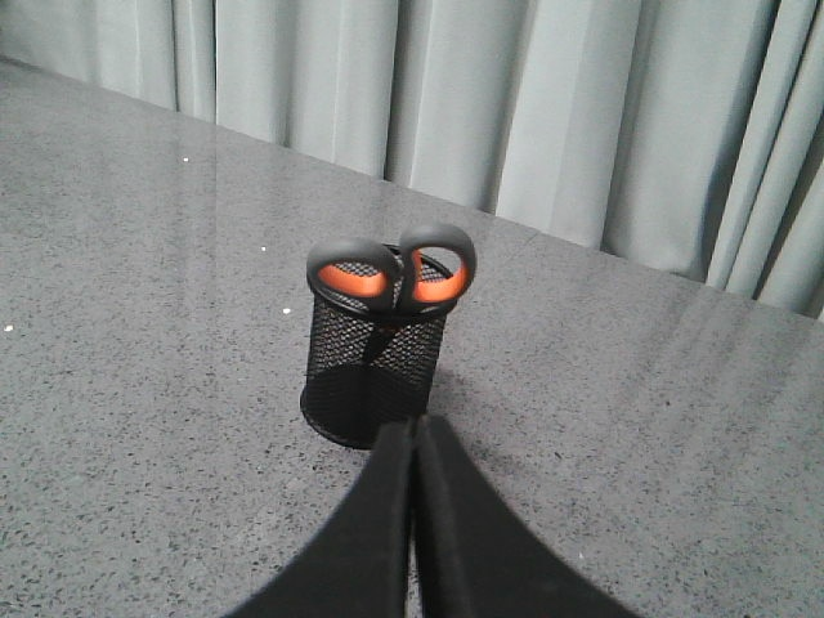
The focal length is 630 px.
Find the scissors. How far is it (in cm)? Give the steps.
Pixel: (344, 256)
Endpoints: (349, 299), (458, 228)
Apparent span = √((458 - 349)² + (299 - 228)²) = 130 px
Physical span ≈ 6.4 cm
Distance = focal length × physical span / apparent span = 630 × 6.4 / 130 = 31.0 cm
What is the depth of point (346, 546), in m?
0.074
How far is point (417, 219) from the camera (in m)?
0.706
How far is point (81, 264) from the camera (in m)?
0.503
